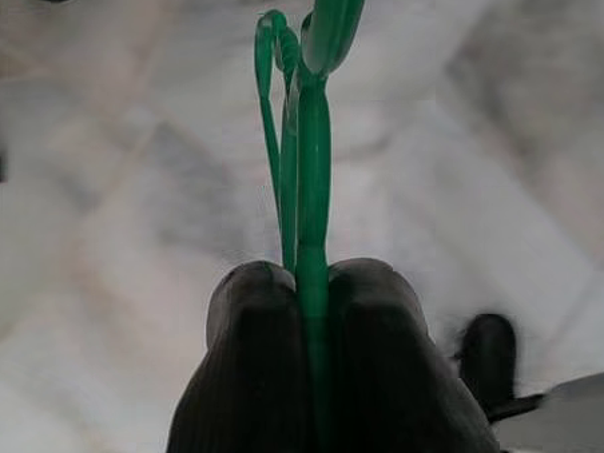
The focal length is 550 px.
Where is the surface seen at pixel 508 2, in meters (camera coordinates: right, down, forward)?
(0.257, -0.280, 0.704)

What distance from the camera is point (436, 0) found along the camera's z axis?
2.279 feet

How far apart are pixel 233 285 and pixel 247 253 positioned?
56.3 cm

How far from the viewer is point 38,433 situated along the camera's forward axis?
1.985 feet

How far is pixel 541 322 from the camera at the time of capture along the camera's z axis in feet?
2.17

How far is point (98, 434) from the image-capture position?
61.0 cm

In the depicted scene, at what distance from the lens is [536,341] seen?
659 millimetres

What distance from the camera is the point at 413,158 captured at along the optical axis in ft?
2.19

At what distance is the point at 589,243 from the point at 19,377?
2.303 feet

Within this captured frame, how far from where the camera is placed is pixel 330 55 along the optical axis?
7.8 cm

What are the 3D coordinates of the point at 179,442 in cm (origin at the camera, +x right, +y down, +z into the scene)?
(-1.4, 2.5, 6.2)

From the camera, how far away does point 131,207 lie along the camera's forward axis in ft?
2.09

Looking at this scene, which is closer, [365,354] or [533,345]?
[365,354]

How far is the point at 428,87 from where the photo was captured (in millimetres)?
681

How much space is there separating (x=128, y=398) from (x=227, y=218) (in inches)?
9.53

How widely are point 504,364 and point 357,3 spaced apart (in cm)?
62.7

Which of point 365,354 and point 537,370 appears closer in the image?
point 365,354

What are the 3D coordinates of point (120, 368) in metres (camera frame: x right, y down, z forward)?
(-0.213, 0.167, 0.619)

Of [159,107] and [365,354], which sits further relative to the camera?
[159,107]

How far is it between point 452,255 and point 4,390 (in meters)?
0.55

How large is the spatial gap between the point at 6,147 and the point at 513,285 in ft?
2.10
